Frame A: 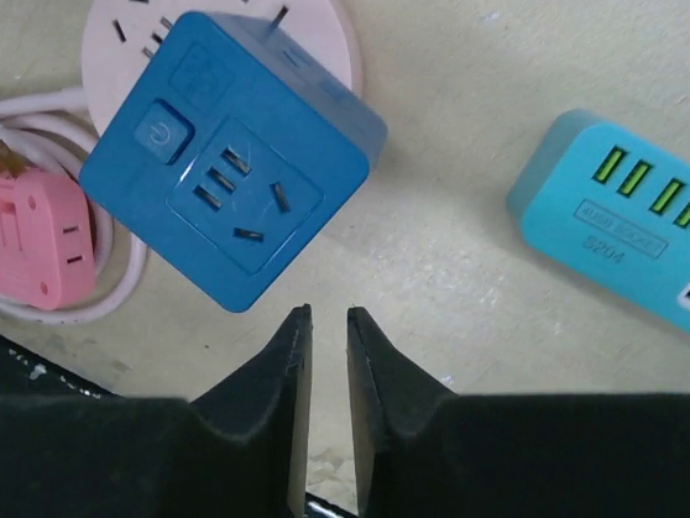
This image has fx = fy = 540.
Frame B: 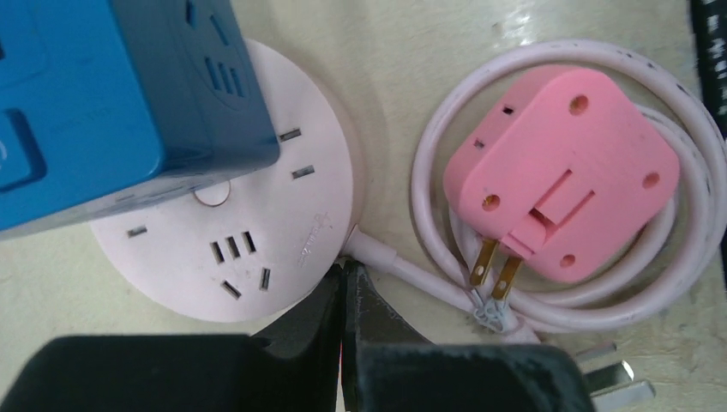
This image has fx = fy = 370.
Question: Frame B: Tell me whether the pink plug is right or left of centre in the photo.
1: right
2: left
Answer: 1

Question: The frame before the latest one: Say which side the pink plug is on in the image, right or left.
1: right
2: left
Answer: 2

